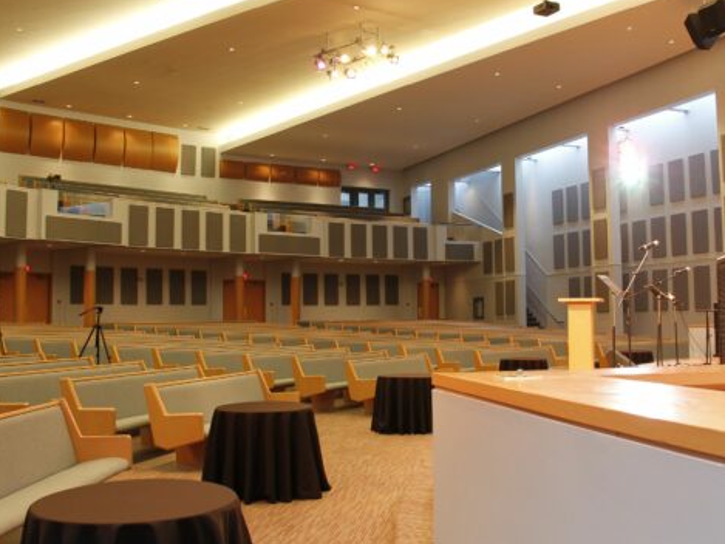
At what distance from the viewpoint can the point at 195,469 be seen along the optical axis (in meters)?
5.32

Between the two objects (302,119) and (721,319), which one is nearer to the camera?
(721,319)

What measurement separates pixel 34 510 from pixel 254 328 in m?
15.6

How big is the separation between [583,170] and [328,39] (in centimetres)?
856

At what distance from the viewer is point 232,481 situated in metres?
4.46

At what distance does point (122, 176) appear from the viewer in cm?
2182

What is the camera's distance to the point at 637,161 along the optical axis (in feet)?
60.2

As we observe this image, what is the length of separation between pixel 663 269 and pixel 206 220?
11.1m

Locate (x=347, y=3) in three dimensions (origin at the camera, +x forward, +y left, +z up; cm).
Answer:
(1381, 26, 463)

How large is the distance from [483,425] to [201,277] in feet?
70.8

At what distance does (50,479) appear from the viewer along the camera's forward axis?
359cm

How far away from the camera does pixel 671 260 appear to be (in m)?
17.3

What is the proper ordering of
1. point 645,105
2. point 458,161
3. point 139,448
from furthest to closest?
1. point 458,161
2. point 645,105
3. point 139,448

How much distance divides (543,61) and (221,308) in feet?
37.9

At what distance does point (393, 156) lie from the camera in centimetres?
2485

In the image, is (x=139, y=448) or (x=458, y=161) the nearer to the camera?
(x=139, y=448)

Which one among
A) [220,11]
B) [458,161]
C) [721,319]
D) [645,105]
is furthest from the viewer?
[458,161]

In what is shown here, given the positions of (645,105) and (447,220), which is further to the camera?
(447,220)

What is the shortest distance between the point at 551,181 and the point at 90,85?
39.7 feet

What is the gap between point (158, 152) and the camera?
73.0 ft

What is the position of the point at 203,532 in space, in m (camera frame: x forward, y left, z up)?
(2.27, 0.44, -0.73)

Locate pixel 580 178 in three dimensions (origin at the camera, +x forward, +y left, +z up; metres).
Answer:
(20.90, -5.74, 2.46)

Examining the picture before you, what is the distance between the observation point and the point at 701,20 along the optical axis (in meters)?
11.7
